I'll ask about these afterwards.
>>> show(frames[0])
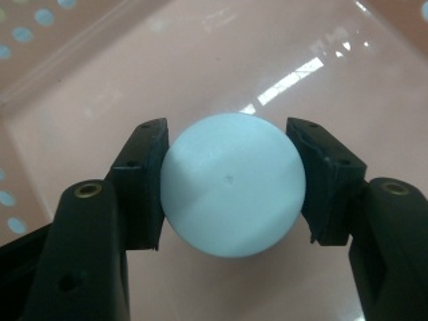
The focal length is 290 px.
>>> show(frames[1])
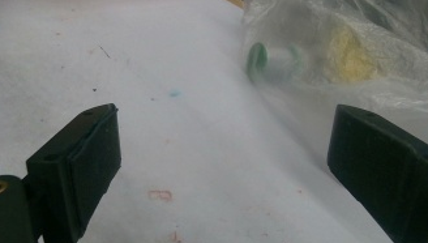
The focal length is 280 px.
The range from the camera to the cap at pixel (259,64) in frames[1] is 11.6 inches.
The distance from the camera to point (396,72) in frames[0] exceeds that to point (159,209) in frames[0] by 2.1 inches.
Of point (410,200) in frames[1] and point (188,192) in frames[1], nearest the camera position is point (410,200) in frames[1].
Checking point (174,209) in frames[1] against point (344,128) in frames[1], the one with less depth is point (344,128) in frames[1].
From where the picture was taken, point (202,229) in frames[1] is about 6.5 inches away.
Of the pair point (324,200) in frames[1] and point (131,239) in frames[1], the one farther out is point (324,200) in frames[1].
